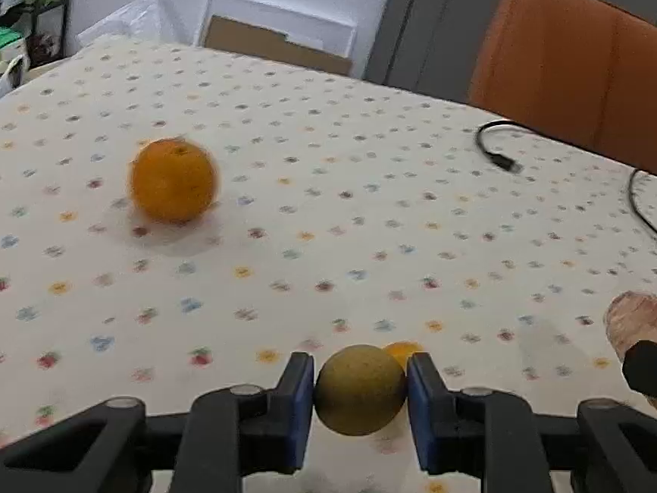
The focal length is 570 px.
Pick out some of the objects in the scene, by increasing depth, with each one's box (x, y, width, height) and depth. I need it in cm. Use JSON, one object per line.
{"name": "yellow fruit", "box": [314, 344, 92, 92], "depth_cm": 13.5}
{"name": "orange fruit", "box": [129, 138, 88, 85], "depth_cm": 24.4}
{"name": "cardboard box", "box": [201, 14, 151, 62], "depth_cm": 156.3}

